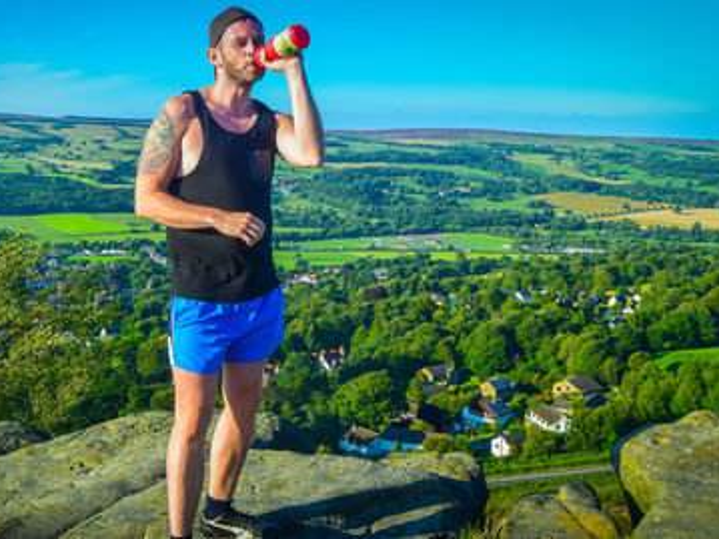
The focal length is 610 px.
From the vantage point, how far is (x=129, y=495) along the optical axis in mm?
5113

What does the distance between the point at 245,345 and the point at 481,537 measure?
2671 millimetres

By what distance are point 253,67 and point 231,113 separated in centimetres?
28

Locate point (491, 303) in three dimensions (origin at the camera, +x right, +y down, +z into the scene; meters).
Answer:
(15.21, 4.01, 75.62)

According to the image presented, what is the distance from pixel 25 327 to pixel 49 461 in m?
8.52

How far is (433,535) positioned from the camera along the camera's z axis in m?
4.85

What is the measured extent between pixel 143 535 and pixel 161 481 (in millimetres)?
1163

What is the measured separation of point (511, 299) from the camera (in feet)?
246

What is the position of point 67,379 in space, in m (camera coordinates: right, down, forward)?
(-6.79, 2.57, 13.46)

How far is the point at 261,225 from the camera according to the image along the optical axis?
9.85 feet

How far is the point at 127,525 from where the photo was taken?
427 cm

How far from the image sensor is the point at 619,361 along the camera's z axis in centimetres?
5331

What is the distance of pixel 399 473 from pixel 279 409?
3240 cm

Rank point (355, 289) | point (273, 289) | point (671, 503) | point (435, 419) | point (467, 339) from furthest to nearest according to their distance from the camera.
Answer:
point (355, 289)
point (467, 339)
point (435, 419)
point (671, 503)
point (273, 289)

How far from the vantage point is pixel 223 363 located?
3665 mm

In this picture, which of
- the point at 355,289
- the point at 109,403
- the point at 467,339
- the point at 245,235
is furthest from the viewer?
the point at 355,289

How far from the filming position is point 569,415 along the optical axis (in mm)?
39188

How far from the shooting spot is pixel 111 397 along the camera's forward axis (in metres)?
27.1

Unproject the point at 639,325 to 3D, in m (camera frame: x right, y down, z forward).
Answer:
(26.11, 5.31, 62.74)

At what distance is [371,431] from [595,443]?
43.3 feet

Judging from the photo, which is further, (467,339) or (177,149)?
(467,339)

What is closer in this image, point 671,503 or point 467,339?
point 671,503

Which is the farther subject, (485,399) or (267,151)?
(485,399)
